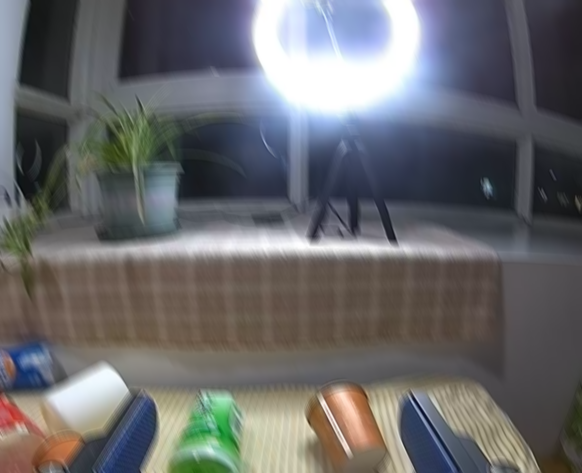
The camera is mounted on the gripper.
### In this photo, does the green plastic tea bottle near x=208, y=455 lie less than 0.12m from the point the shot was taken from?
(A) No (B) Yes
(A)

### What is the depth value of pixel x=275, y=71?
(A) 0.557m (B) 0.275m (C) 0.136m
(A)

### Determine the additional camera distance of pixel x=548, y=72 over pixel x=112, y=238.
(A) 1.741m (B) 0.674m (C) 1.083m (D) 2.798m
(B)

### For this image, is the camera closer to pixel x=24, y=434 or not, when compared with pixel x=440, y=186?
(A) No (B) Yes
(B)

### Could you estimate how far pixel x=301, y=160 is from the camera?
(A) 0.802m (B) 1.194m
(B)

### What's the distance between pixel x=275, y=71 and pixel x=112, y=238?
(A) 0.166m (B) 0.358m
(B)

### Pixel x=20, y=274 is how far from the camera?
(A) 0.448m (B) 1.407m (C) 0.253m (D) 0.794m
(A)

